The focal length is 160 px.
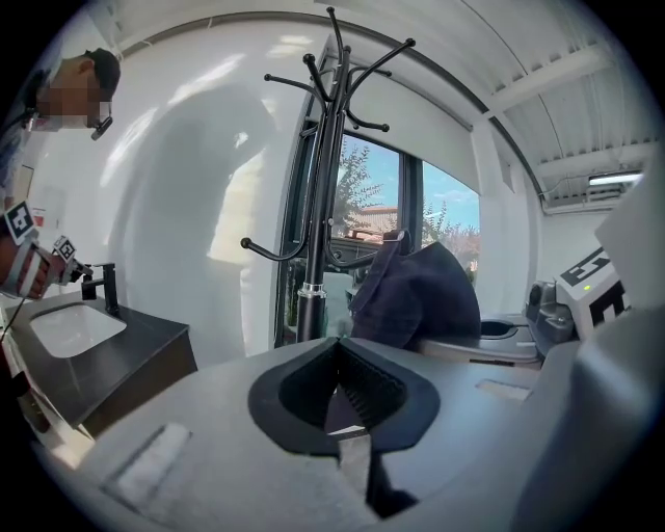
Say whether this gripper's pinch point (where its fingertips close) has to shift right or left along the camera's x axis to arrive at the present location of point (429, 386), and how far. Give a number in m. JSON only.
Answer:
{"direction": "right", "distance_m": 0.029}

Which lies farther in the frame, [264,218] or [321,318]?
[264,218]

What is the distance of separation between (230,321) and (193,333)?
16.0 cm

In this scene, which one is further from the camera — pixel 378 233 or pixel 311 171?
pixel 378 233

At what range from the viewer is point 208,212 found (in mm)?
417

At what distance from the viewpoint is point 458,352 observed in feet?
0.29

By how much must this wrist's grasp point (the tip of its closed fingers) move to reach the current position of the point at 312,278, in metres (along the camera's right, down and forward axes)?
(-0.045, -0.029, 0.155)

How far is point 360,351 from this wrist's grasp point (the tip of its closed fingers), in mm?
25

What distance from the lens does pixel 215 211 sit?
423 millimetres

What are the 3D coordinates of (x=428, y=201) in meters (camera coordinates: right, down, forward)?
(0.652, -0.438, 0.942)

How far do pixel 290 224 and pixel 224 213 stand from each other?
322 millimetres

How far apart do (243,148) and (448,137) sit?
58.04 inches

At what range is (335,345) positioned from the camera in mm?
97

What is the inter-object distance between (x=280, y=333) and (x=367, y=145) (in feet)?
4.11

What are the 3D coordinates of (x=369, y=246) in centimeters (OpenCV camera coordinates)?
(20.0, -10.0, 86.6)

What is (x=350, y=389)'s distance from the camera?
0.09m

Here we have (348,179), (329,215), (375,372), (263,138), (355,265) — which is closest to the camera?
(375,372)

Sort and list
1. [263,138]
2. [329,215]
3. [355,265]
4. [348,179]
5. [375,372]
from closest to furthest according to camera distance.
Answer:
[375,372] → [355,265] → [329,215] → [263,138] → [348,179]

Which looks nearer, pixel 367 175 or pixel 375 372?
pixel 375 372

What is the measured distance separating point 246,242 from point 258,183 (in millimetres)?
315

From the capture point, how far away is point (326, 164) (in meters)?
0.25

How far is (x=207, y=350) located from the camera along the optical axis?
1.424 ft

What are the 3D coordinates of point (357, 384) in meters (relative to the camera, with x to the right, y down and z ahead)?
(0.014, 0.072, 0.080)

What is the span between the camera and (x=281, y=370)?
6.1cm

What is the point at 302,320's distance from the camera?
26.5 cm

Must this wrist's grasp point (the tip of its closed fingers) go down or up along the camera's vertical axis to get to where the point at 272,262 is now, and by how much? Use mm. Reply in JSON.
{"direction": "up", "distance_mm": 60}

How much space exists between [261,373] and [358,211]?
910 millimetres
